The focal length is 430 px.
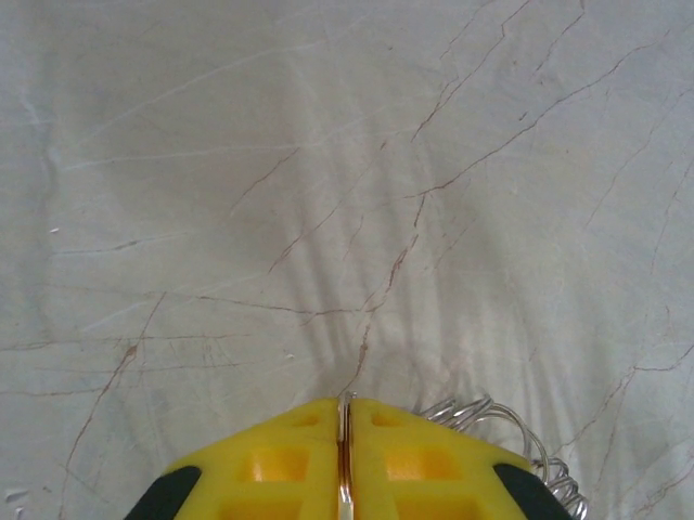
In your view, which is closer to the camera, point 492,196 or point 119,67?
point 119,67

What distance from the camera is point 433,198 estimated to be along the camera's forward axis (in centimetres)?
11.8

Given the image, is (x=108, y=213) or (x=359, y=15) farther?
(x=359, y=15)

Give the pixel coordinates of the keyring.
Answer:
(345,433)

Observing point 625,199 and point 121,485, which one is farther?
point 625,199

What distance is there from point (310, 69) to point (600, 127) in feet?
0.32

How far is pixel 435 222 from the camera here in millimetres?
117

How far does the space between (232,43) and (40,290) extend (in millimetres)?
74

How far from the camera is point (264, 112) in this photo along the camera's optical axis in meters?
0.11

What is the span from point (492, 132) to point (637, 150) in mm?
56

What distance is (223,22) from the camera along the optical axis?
4.22 inches

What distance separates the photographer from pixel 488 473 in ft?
0.20

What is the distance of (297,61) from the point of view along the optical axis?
0.365 feet

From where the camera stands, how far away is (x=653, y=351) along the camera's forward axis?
133mm

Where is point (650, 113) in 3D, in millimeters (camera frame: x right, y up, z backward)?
(106, 51, -145)

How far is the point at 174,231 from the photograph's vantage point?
0.10 meters

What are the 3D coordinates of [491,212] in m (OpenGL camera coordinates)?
(0.043, 0.014, -0.123)
